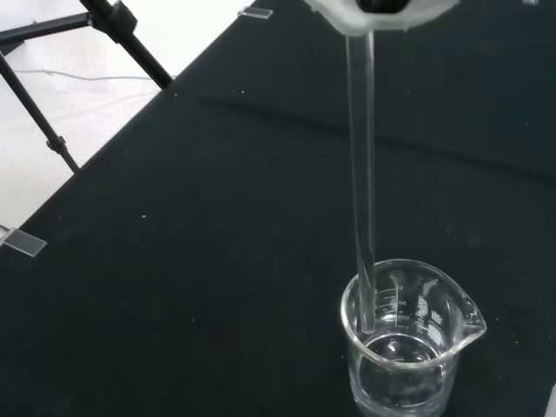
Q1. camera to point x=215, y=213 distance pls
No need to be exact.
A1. I'd estimate 49 centimeters.

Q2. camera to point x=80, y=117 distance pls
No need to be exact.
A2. I'd estimate 185 centimeters.

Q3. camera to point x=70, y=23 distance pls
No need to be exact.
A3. I'd estimate 61 centimeters.

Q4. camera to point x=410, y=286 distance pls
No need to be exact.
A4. I'd estimate 33 centimeters.

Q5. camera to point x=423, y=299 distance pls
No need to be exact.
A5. I'd estimate 33 centimeters.

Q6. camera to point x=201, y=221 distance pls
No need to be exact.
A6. I'd estimate 49 centimeters.

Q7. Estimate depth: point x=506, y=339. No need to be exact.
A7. It's about 38 centimeters away.

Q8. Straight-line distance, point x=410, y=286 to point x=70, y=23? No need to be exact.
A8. approx 50 centimeters

